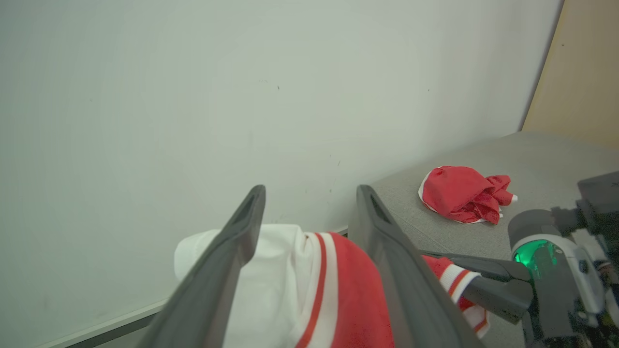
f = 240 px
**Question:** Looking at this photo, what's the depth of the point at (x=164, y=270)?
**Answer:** about 61.0 centimetres

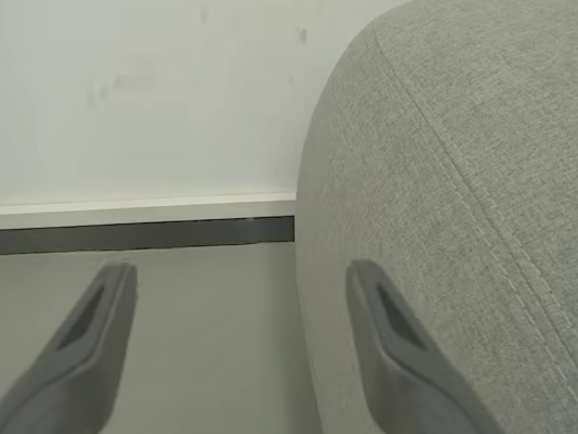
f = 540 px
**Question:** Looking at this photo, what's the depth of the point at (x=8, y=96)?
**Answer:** about 50.8 centimetres

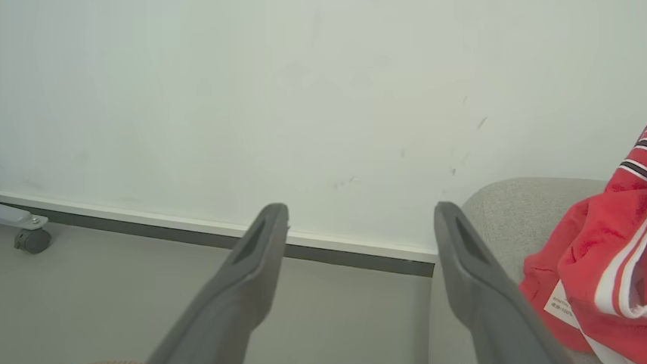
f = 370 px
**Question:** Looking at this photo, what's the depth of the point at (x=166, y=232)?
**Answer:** about 87.8 centimetres

